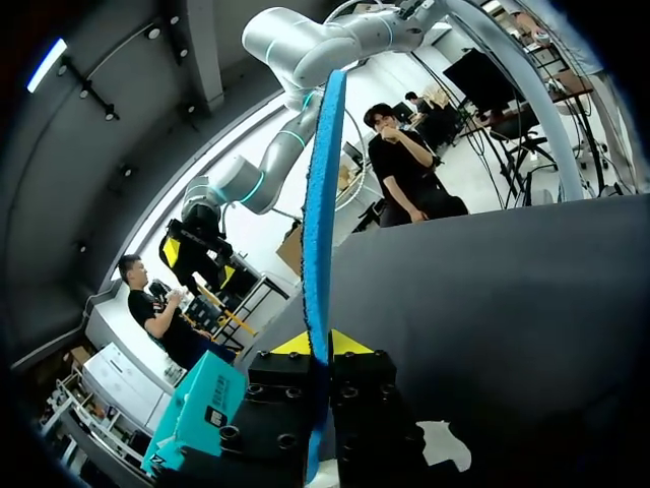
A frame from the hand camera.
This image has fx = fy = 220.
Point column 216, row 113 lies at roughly 8.2 feet from the camera.
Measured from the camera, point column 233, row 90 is 8.2 feet away.
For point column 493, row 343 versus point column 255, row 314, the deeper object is point column 255, row 314.
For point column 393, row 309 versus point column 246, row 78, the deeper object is point column 246, row 78.
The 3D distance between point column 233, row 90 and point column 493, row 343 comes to 12.7 feet.
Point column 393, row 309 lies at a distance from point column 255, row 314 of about 10.0 feet.
